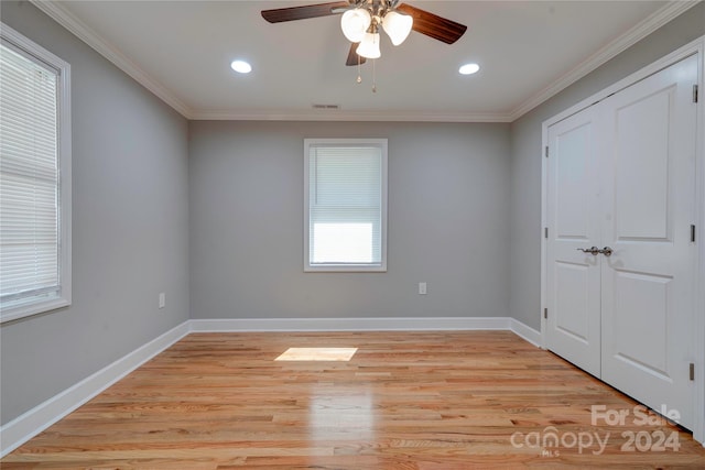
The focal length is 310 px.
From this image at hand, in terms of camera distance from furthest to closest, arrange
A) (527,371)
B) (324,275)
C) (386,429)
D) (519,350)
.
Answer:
(324,275) → (519,350) → (527,371) → (386,429)

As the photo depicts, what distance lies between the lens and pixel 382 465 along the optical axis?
151cm

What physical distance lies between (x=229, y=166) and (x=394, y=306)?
247cm

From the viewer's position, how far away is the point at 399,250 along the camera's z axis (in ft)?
11.7

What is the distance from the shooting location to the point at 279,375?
2.44m

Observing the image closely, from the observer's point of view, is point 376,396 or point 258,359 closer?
point 376,396

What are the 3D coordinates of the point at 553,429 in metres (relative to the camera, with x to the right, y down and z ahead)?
(1.15, 1.12, 1.77)

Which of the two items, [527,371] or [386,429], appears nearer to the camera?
[386,429]

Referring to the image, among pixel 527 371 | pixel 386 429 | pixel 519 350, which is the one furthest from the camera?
pixel 519 350

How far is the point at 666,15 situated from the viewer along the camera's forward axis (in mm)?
1831

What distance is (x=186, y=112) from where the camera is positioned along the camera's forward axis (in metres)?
3.37

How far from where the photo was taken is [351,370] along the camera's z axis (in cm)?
253

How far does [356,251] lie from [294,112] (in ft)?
5.59

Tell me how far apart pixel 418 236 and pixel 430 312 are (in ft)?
2.92

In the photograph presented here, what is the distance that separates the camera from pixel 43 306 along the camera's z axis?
176cm

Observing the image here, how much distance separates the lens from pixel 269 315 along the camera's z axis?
3533 mm

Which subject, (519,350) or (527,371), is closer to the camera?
(527,371)

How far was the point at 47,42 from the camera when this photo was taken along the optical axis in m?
1.82

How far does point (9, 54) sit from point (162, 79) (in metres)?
1.21

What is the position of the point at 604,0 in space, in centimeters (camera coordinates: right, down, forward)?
(146, -136, 179)

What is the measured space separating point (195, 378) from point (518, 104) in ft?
13.0

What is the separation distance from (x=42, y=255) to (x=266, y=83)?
6.74 feet

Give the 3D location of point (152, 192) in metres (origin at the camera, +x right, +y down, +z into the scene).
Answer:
(-1.83, -0.39, 2.82)
